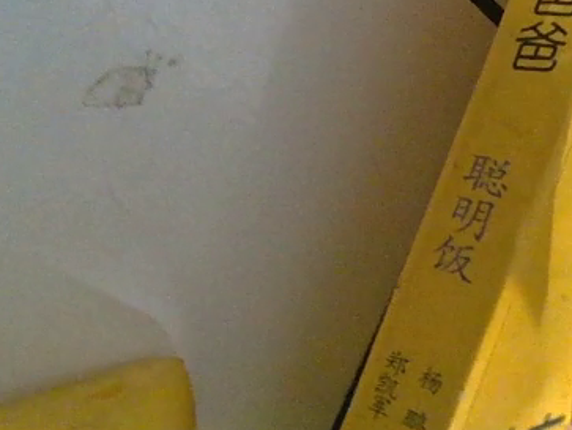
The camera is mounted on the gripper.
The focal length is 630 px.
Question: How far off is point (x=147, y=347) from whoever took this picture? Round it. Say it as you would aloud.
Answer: Ten centimetres.

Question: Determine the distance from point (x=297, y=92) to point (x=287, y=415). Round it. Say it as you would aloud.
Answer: Five centimetres.

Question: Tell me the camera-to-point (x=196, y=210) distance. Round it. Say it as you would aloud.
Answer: Ten centimetres.

